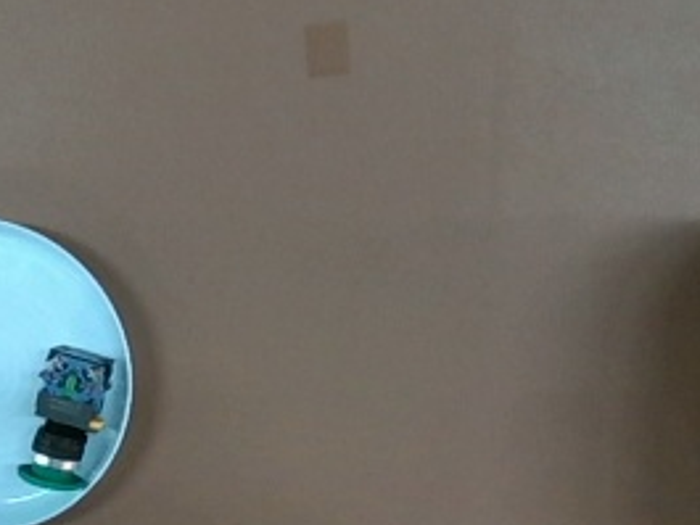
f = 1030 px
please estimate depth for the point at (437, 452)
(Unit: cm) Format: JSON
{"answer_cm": 58.8}

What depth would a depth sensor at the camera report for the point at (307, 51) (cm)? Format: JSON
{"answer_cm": 58.3}

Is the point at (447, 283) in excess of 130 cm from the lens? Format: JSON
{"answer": false}

